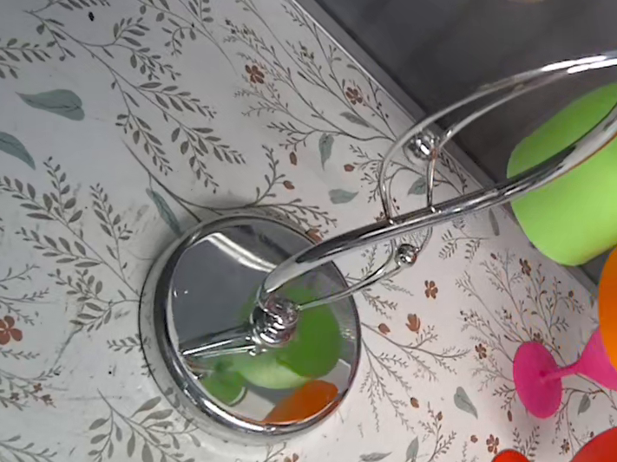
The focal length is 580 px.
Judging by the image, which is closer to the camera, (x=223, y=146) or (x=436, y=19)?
(x=223, y=146)

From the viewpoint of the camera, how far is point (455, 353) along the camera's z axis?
1.646 ft

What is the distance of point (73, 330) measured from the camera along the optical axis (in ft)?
1.212

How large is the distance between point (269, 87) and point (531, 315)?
322 millimetres

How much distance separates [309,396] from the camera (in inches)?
15.69

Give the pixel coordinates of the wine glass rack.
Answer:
(260, 316)

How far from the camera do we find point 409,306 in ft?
1.627

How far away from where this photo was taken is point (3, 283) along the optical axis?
364 millimetres

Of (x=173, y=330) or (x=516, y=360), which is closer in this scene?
(x=173, y=330)

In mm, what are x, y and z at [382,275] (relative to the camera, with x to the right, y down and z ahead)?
(63, 35, 486)

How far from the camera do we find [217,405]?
37.2cm

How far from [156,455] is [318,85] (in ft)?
1.016

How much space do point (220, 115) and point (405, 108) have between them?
0.192m

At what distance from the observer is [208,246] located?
40.7cm

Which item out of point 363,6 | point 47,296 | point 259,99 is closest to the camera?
point 47,296

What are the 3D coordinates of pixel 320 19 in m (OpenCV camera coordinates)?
(0.019, -0.172, 0.569)

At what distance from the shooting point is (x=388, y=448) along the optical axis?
1.420ft

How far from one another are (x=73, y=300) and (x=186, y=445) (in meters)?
0.099
